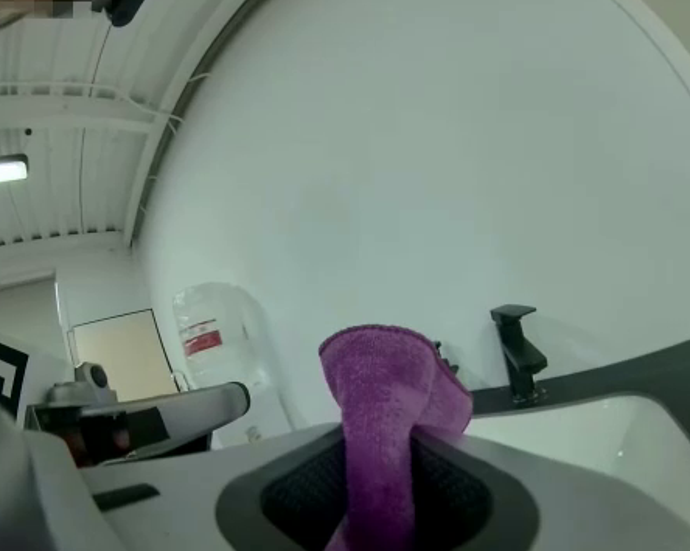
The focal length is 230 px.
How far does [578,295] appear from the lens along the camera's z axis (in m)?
0.327

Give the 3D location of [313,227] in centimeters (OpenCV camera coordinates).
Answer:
(-9.8, -14.7, 72.2)

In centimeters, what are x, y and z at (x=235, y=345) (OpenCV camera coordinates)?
(-46.7, 28.2, 92.9)

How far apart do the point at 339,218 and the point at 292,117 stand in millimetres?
438

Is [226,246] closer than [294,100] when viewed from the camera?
No

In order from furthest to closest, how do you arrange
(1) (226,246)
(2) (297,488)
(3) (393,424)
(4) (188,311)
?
(1) (226,246) > (4) (188,311) > (3) (393,424) > (2) (297,488)

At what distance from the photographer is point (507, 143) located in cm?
39.6

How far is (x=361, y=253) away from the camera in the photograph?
0.626 meters

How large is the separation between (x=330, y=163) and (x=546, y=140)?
546 mm

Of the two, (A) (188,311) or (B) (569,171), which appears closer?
(B) (569,171)

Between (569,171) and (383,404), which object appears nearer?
(383,404)

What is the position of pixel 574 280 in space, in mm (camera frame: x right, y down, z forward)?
(442, -6, 333)

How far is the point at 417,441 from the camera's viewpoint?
0.072m

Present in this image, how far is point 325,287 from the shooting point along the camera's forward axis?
0.708 metres

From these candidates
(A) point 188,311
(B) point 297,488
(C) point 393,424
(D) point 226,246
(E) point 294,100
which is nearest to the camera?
(B) point 297,488

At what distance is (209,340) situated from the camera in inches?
33.07

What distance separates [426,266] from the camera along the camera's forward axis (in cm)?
52.1

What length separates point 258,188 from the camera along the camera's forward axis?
34.62 inches

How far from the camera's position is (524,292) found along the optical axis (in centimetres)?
39.5

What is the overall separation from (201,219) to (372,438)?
4.743 feet

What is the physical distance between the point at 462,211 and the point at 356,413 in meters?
0.495

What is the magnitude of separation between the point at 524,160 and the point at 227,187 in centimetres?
111.3

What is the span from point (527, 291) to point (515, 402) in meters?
0.229
